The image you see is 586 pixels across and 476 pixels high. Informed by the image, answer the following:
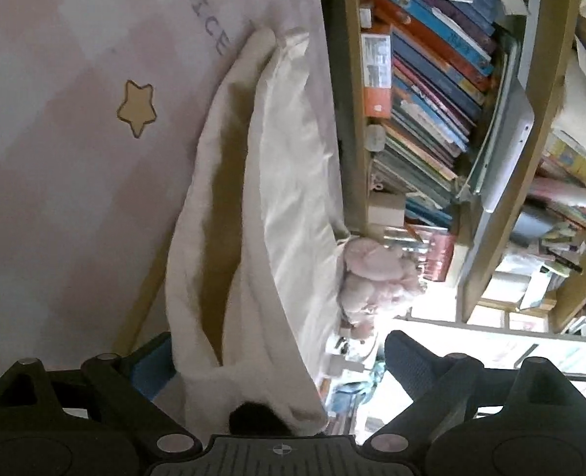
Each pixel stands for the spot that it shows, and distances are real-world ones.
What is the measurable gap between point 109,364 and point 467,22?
1.820 feet

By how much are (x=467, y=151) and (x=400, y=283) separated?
31.1 centimetres

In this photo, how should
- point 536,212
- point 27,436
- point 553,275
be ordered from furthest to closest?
point 553,275 → point 536,212 → point 27,436

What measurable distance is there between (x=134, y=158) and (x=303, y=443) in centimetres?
12.6

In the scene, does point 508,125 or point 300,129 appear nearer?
point 300,129

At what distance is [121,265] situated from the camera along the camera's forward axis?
14.2cm

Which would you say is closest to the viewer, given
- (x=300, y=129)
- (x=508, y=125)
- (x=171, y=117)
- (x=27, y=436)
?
(x=27, y=436)

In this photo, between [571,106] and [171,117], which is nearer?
[171,117]

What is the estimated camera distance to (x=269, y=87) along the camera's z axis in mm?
212

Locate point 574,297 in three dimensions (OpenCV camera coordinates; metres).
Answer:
(0.719, 0.147, 0.723)

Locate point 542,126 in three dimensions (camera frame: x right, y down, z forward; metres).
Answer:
(0.364, -0.164, 0.426)

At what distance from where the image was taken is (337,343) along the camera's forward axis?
0.841 metres

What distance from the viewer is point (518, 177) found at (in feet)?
1.762

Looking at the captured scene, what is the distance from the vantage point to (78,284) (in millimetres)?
117

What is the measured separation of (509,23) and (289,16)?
0.374 metres

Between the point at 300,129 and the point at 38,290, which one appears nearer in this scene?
the point at 38,290

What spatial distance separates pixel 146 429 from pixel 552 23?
57.9 cm

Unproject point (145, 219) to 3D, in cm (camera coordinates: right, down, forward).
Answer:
(-6.5, -0.9, 15.4)

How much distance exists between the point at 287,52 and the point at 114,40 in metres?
0.164

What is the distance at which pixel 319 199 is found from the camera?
1.358ft

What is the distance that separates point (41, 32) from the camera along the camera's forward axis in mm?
80

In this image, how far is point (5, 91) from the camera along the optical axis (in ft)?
0.244

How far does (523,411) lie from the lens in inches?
2.43
